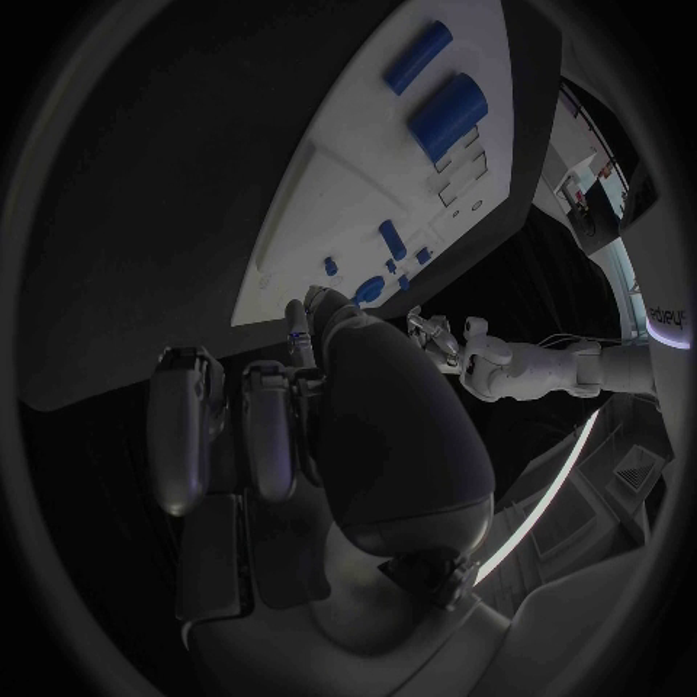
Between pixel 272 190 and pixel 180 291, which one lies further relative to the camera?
pixel 180 291

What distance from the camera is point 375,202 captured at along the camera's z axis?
0.554 feet

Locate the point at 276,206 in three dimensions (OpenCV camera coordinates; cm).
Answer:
(-5.5, -9.2, 13.8)

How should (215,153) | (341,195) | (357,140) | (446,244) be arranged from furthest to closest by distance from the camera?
(446,244)
(341,195)
(357,140)
(215,153)

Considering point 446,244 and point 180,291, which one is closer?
point 180,291

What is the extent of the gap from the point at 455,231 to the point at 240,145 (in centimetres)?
36.6

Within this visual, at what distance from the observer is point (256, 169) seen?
0.368 feet

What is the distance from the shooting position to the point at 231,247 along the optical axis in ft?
0.52

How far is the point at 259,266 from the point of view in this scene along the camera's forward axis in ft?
0.56

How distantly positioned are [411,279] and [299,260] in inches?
14.03

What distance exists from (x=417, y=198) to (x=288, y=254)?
0.541ft

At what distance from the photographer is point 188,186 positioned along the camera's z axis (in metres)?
0.09

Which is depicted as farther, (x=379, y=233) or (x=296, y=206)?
(x=379, y=233)

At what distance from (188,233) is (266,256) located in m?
0.07

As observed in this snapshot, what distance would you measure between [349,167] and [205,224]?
0.12 metres

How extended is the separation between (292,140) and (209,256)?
111 millimetres

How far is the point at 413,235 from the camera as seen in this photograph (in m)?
0.27

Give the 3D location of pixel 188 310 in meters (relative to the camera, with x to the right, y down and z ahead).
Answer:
(-0.184, -0.036, 0.185)

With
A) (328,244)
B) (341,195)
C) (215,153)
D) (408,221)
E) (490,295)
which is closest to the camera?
(215,153)

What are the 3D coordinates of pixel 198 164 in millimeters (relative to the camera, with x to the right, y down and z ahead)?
(-97, -98, 86)

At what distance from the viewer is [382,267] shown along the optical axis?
0.33m

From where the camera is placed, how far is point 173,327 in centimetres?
19.0

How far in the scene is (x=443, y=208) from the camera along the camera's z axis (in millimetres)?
239
